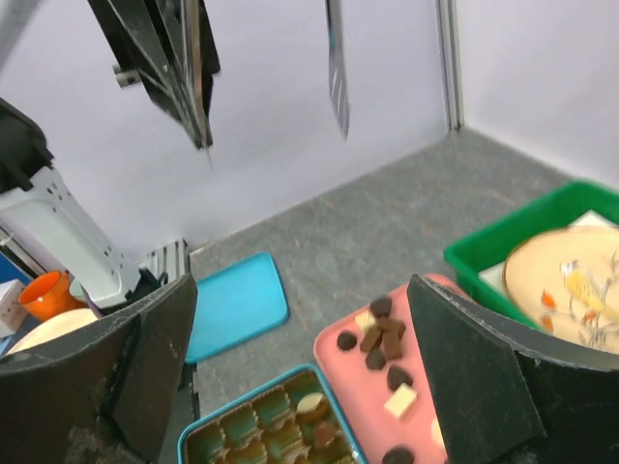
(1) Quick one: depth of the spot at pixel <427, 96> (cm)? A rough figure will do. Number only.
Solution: 89
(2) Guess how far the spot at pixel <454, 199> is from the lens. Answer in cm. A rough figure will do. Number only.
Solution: 70
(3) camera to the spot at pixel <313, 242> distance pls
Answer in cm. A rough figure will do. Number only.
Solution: 73
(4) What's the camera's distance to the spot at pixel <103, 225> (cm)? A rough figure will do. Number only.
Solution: 82
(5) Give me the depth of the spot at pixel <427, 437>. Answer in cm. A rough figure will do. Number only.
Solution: 41
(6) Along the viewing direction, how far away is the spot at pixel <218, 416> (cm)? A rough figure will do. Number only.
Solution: 45
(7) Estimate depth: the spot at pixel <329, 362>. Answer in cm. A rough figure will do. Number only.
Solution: 51
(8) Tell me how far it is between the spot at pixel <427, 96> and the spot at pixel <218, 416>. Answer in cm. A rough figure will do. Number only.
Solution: 80
